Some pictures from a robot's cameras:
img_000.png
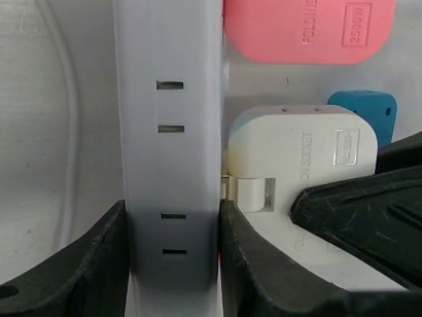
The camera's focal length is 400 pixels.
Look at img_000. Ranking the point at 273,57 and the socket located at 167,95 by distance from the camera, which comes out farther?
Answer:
the point at 273,57
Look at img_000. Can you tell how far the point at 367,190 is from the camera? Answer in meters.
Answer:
around 0.153 m
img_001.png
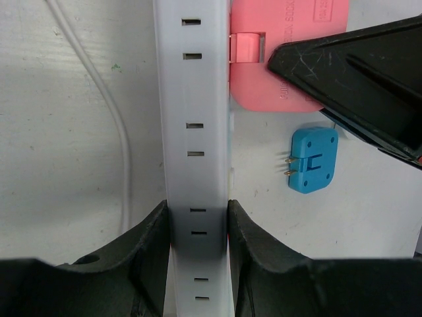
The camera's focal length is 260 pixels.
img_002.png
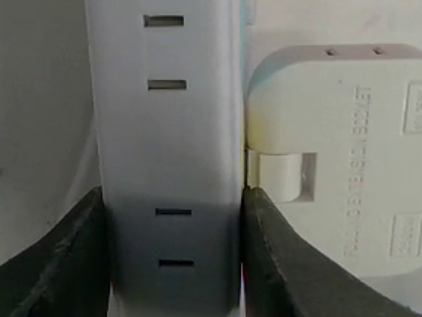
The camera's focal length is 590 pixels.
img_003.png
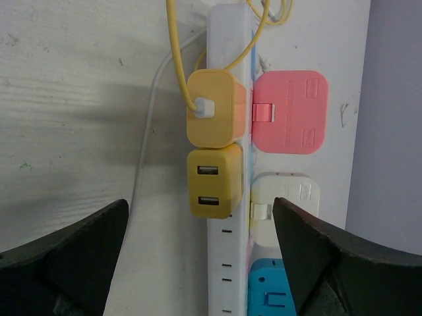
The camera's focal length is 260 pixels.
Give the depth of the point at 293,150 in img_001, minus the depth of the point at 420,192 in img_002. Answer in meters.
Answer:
0.089 m
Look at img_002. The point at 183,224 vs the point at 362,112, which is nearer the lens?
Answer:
the point at 183,224
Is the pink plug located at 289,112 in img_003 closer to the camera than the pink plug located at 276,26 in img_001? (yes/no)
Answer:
no
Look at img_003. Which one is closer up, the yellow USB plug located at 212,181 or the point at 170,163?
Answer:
the yellow USB plug located at 212,181
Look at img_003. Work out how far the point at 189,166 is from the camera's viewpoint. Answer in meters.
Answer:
around 0.153 m
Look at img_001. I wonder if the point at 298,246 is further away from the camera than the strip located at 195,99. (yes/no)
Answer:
yes
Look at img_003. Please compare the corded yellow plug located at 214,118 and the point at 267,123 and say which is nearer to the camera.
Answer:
the corded yellow plug located at 214,118
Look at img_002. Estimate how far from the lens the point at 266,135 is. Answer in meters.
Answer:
around 0.150 m
